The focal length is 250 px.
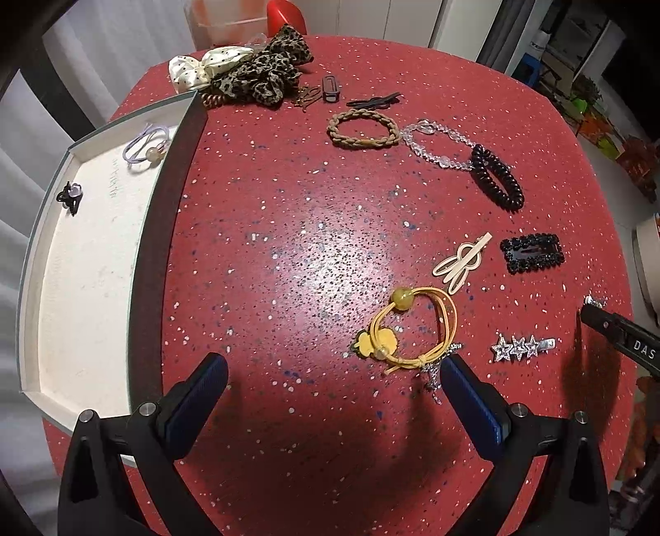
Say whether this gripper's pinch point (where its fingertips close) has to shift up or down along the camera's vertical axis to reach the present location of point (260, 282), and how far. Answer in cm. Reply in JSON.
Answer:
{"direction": "up", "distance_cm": 3.4}

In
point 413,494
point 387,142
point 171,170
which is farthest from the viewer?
point 387,142

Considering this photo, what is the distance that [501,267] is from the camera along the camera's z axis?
16.0 centimetres

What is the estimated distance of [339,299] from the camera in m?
0.150

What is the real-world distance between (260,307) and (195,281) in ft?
0.160

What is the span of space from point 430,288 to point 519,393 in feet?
0.362

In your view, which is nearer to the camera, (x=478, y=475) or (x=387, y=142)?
(x=478, y=475)

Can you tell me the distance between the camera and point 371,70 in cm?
22.1

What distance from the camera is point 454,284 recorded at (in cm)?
15.4

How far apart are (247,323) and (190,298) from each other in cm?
4.3

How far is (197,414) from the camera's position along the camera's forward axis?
0.075 m

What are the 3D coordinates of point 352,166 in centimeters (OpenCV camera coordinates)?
(1.5, -8.6, 17.6)

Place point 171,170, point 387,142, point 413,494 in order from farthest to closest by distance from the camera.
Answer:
point 387,142, point 171,170, point 413,494

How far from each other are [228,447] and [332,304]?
0.369 feet

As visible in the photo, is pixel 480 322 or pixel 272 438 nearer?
pixel 272 438

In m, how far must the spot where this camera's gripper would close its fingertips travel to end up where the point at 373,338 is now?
0.024

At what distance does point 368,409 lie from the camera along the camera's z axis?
5.27 inches

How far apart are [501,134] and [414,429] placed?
300 mm

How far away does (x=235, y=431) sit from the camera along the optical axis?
127 millimetres

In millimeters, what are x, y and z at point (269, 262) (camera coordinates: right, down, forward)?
(-38, -12, 154)

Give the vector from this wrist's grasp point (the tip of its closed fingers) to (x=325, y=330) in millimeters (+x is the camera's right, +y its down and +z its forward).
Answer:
(-4, -7, 14)

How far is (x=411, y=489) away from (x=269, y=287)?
16.1 centimetres

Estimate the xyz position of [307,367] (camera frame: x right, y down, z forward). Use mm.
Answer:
(-14, 49, 139)

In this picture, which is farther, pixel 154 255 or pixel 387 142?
pixel 387 142

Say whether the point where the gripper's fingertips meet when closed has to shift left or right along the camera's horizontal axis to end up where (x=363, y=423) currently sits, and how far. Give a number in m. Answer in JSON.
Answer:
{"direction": "right", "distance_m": 0.018}

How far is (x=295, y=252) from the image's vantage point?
0.156 m

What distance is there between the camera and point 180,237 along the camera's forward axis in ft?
0.515
